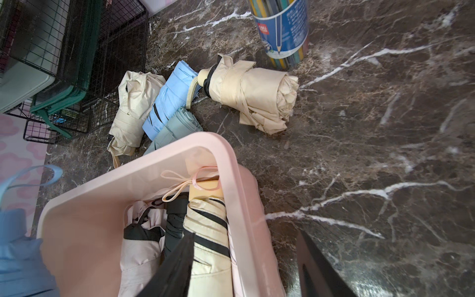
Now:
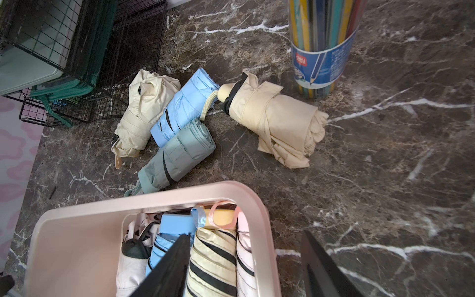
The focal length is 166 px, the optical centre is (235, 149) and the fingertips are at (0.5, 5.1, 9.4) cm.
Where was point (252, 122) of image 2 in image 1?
[230, 98]
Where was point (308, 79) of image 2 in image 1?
[275, 48]
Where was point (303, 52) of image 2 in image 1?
[261, 19]
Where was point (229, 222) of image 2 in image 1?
[215, 186]
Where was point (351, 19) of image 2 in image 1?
out of view
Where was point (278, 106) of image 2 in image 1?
[251, 77]
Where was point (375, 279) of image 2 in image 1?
[361, 223]
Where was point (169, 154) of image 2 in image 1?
[160, 143]
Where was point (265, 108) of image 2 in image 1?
[239, 81]
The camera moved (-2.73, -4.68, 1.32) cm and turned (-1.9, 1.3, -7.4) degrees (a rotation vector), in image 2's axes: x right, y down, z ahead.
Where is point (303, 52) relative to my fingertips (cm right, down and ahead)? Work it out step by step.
Match in image 1: (261, 19)
Lens distortion: small, but non-square pixels can throw off triangulation
Depth by eye ≈ 17.9 cm
Right of the camera ≈ 7.3 cm
Down from the camera ≈ -9.7 cm
Offset = (right, down, depth) - fingertips = (7.3, -9.7, 17.9) - (0.5, 5.1, 9.4) = (6.8, -14.8, 8.5) cm
Between the fingers? no
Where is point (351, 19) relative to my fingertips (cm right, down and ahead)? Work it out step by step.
Match in image 1: out of view, so can't triangulate
Depth by eye ≈ 14.0 cm
Right of the camera ≈ 9.8 cm
Down from the camera ≈ -10.2 cm
Offset = (right, down, depth) - fingertips = (9.8, -10.2, 14.0) - (0.5, 5.1, 9.4) = (9.3, -15.3, 4.6) cm
Between the fingers? no
